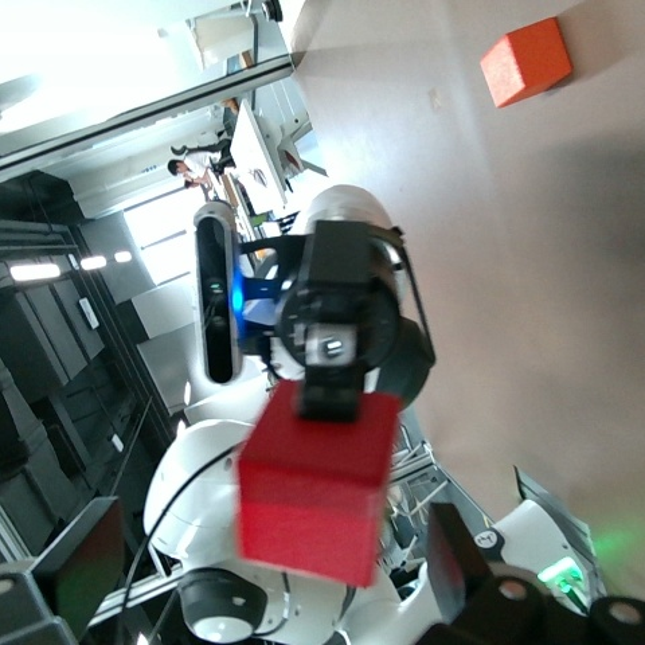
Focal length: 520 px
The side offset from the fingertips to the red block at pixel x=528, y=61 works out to 8 in to the right.
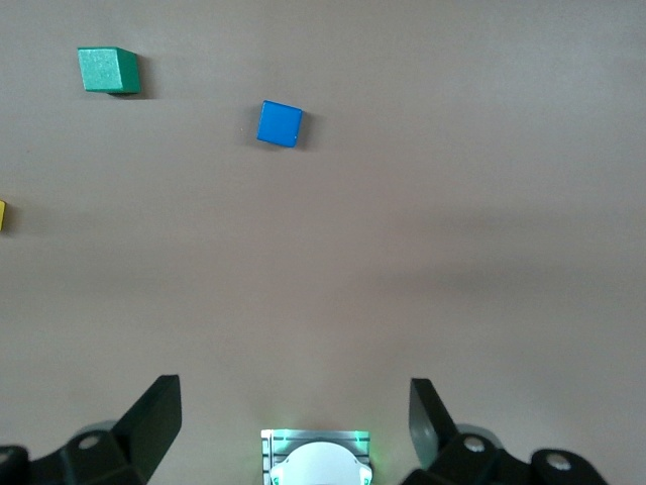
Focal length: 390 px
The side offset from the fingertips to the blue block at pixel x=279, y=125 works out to 2 in to the left.
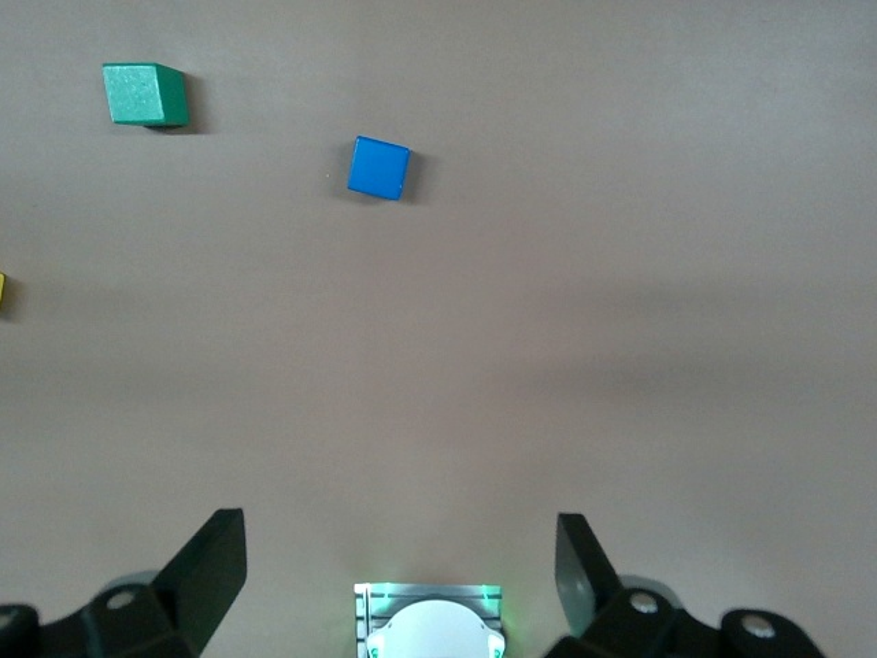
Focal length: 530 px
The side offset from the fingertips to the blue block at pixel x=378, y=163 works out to 2 in to the left.
